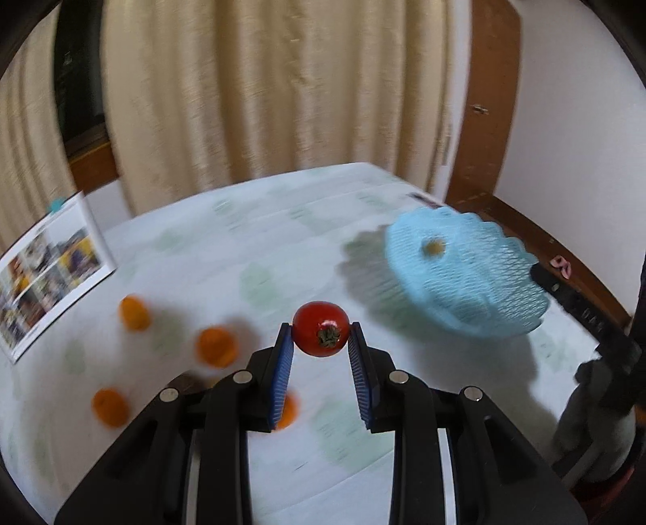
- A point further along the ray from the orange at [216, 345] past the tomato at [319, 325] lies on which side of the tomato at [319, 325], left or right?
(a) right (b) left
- (a) right
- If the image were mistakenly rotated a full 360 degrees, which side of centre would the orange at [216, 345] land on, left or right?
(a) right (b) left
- (b) left
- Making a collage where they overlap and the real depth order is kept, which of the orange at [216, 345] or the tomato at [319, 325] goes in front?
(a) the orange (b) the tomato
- (b) the tomato
